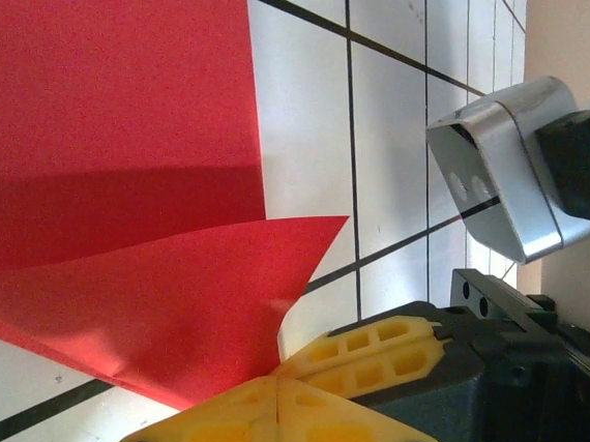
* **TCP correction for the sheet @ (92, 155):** Left: 3.9 cm, up: 5.1 cm
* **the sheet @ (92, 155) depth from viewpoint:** 8.8 cm
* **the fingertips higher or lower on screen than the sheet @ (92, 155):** Lower
